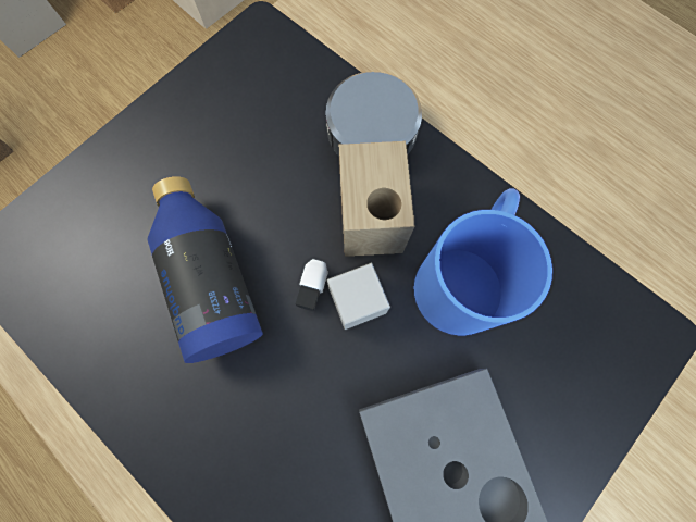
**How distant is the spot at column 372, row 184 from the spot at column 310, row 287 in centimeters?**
9.7 cm

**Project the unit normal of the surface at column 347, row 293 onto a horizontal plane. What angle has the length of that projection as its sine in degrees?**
0°

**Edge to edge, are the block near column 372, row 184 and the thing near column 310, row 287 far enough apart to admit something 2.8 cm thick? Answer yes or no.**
no

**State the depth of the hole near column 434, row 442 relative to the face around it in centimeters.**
0.5 cm

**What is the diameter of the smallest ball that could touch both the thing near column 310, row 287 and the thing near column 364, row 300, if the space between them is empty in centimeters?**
0.4 cm

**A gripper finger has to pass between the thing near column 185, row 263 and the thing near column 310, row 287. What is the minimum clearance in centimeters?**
3.2 cm

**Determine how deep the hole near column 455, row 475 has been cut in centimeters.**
1.6 cm

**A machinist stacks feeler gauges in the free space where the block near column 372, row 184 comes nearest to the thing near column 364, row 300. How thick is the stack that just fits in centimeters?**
1.7 cm

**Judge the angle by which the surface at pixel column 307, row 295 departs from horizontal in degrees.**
0°

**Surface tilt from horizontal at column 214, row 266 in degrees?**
36°

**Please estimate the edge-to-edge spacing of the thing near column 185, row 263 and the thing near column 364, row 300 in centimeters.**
6.0 cm

